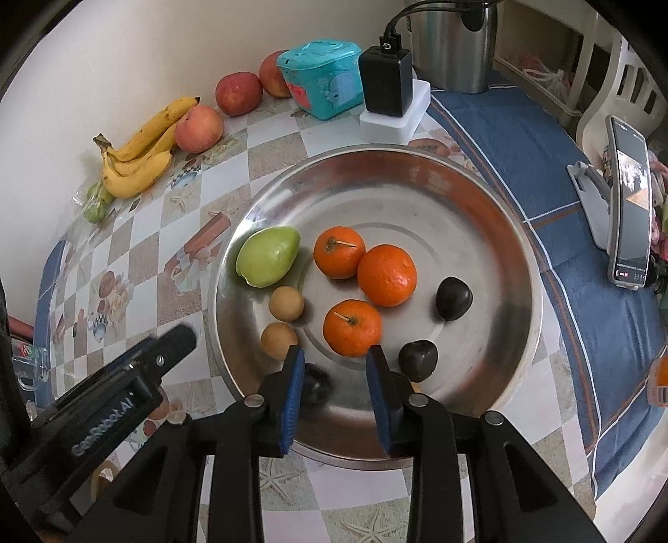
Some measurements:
Prompt: Estimate the camera's range to the point at x=390, y=291.
Response: 15.4 centimetres

Prompt: Estimate the camera's range to the point at x=191, y=295.
Response: 22.1 centimetres

Prompt: Estimate the camera's range to the point at x=246, y=169.
Response: 25.7 centimetres

Prompt: Estimate the camera's range to the point at x=350, y=87.
Response: 23.1 centimetres

Prompt: Estimate the camera's range to the point at x=352, y=379.
Response: 17.0 centimetres

Prompt: Estimate the camera's range to the point at x=350, y=162.
Response: 19.8 centimetres

Prompt: Tell me the distance between the point at x=390, y=291 and the point at x=352, y=379.
Response: 6.7 centimetres

Prompt: Length of the straight line joining the point at x=350, y=162 and the point at x=246, y=169?
Response: 12.9 centimetres

